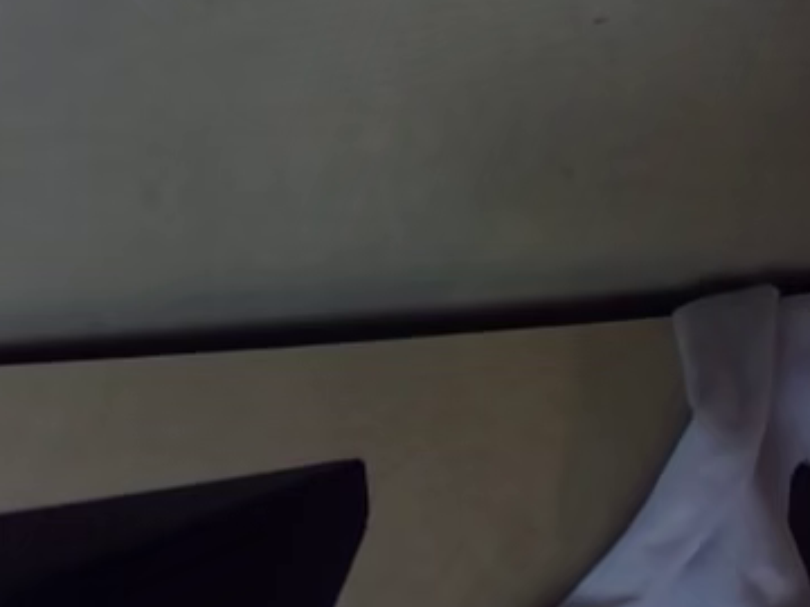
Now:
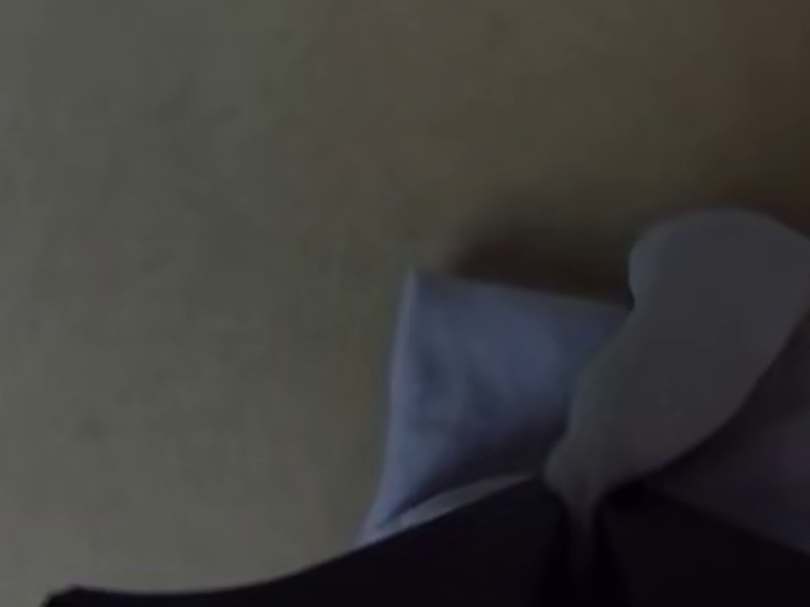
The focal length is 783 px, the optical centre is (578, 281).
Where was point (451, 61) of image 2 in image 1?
[458, 580]
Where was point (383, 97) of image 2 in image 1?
out of view
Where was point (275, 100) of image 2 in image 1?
out of view
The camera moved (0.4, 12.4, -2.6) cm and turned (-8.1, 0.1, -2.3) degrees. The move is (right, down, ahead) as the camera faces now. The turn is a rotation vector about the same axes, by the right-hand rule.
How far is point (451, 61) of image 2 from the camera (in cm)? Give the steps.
In image 1: (458, 580)
Lens distortion: too large to triangulate
Depth by eye ≈ 24.1 cm
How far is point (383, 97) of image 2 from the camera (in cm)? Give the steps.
In image 1: out of view, so can't triangulate
Depth by eye ≈ 23.3 cm
